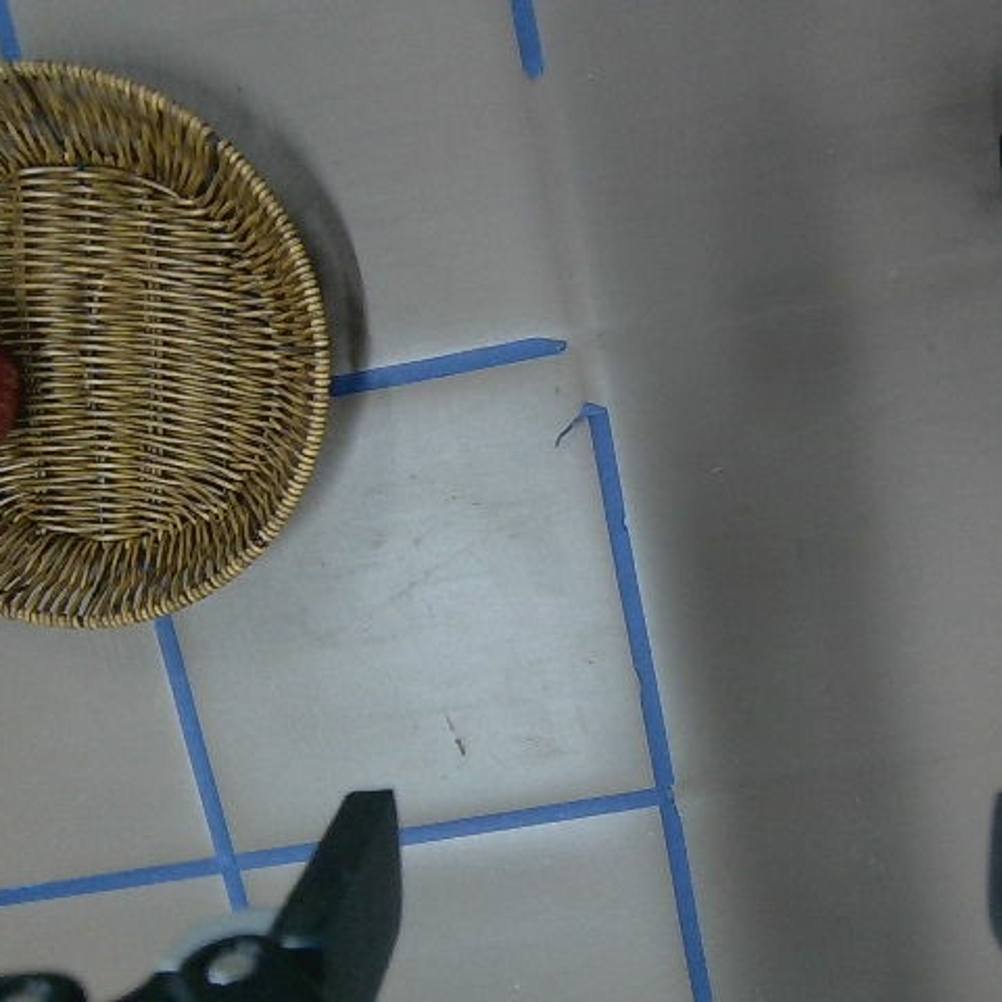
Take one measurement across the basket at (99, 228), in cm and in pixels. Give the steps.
True size ≈ 24.1 cm
Edge pixels: (125, 82), (125, 623)
Size in the image = 623 - 82 = 541 px
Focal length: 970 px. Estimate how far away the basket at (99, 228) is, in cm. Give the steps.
Depth = focal length · true size / size in the image = 970 · 24.1 / 541 = 43.2 cm
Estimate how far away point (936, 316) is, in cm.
45.1
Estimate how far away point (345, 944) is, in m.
0.120
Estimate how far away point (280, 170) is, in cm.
44.7
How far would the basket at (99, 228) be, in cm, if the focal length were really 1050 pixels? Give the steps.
Depth = focal length · true size / size in the image = 1050 · 24.1 / 541 = 46.8 cm
